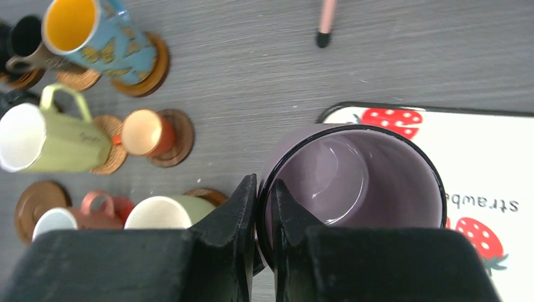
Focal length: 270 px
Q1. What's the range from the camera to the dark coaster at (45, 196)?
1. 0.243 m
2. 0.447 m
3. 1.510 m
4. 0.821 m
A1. 2

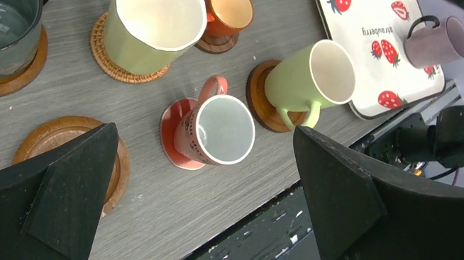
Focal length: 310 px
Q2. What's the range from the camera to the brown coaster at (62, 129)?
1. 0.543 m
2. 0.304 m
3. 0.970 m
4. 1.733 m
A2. 2

